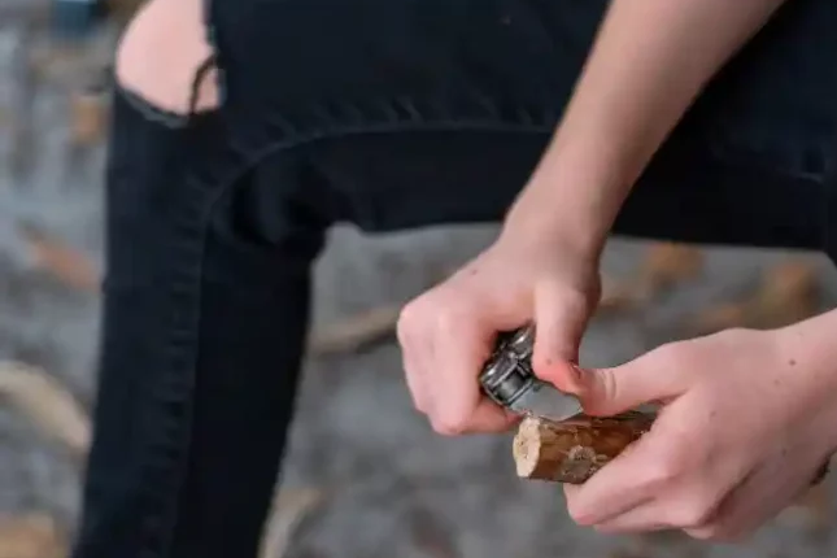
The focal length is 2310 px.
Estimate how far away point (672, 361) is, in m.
0.992
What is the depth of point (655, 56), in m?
1.103
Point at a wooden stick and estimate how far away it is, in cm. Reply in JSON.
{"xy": [574, 445], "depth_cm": 97.5}
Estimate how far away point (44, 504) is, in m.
1.489
